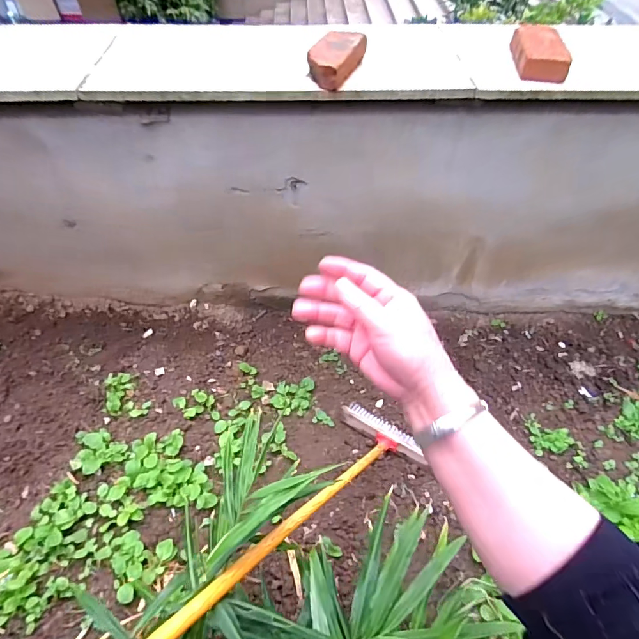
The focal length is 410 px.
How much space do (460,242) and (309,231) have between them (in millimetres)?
517

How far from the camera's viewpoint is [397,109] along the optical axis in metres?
1.090

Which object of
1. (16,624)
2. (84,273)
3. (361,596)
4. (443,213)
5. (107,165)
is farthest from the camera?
(84,273)

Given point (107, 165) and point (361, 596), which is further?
point (107, 165)

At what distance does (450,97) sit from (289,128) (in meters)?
0.414

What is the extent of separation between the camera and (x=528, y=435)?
1413 mm

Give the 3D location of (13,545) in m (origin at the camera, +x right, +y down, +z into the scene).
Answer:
(-0.776, 0.572, 1.049)

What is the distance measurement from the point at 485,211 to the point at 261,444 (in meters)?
1.026

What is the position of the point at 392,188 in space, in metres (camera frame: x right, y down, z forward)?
(0.228, -0.407, 1.291)

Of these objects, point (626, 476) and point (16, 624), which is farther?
point (626, 476)

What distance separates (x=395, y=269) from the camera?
59.40 inches

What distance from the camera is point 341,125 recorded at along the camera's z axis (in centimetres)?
113.7

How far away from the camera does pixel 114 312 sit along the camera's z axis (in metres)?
1.617

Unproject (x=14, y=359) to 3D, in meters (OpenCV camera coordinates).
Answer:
(-1.037, 0.136, 1.409)

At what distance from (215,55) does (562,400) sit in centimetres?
157.9

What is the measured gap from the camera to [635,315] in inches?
69.21

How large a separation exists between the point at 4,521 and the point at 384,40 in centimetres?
169.2

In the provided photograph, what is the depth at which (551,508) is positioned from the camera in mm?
281

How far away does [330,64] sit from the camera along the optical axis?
967mm

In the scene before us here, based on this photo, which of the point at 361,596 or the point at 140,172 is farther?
the point at 140,172

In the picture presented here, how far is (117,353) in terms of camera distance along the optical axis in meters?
1.470

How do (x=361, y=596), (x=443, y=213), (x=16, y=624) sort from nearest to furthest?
(x=361, y=596)
(x=16, y=624)
(x=443, y=213)

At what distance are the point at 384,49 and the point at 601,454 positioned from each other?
1.416 m
